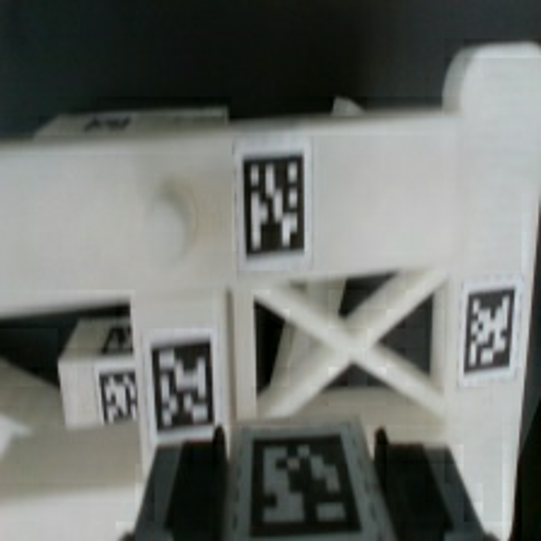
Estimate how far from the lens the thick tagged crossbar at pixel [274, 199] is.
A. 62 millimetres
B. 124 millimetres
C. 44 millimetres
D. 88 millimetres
B
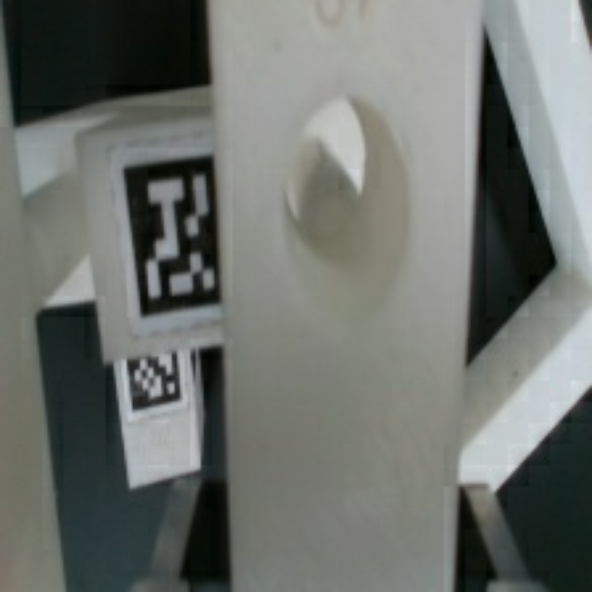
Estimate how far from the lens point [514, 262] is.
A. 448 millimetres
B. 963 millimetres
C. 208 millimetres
C
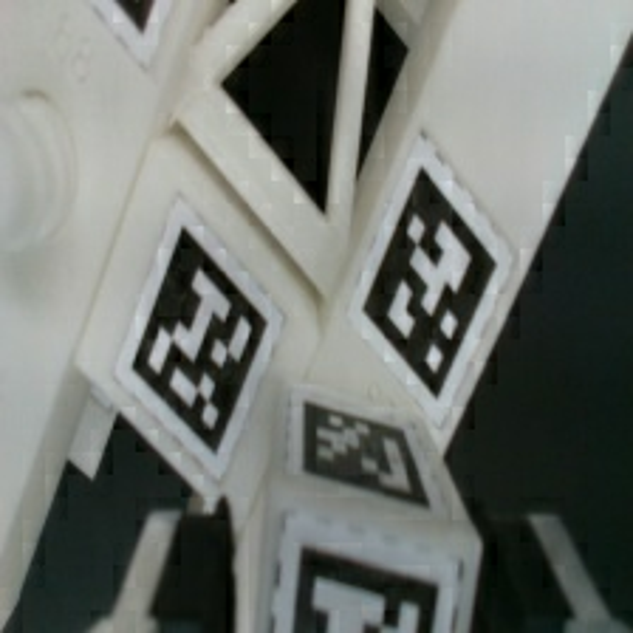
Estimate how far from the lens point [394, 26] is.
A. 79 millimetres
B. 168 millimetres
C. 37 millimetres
B
